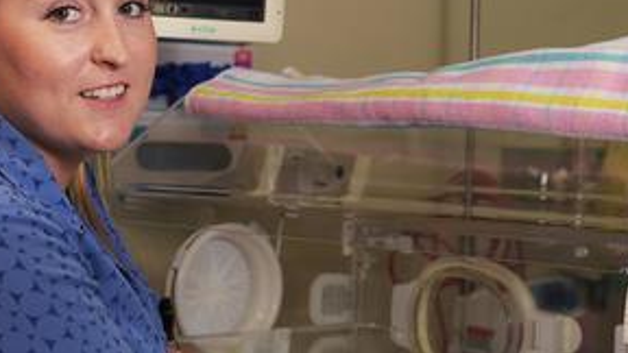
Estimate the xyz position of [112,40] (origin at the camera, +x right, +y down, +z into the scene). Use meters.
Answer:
(-0.20, -0.13, 1.33)

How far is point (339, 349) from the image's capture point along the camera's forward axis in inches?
88.1

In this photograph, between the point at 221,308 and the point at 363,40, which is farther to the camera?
the point at 363,40

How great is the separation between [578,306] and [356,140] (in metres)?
0.44

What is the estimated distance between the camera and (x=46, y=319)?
3.59ft

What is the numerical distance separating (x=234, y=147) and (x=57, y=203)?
1071mm

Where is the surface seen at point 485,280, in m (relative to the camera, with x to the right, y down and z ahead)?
(0.25, 0.15, 2.01)

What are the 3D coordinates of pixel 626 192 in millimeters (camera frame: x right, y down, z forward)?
(519, 27, 2273)

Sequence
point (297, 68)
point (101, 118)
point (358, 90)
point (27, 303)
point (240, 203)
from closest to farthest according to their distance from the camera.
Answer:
1. point (27, 303)
2. point (101, 118)
3. point (358, 90)
4. point (240, 203)
5. point (297, 68)

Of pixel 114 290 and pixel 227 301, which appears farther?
pixel 227 301

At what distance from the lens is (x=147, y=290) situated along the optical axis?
1404mm

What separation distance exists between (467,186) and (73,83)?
933mm

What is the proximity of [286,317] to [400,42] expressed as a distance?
2.99ft

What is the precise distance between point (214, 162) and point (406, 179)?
374 mm

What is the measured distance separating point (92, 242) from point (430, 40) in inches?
74.6

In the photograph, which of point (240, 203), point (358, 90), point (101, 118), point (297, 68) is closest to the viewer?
point (101, 118)

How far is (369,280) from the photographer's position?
2.22 meters

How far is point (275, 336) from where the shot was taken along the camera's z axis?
7.21ft

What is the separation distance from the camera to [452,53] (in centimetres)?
308

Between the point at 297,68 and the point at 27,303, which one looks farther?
the point at 297,68

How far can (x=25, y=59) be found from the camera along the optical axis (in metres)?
1.31

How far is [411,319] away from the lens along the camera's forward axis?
2144 millimetres

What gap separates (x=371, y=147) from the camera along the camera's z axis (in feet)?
7.12
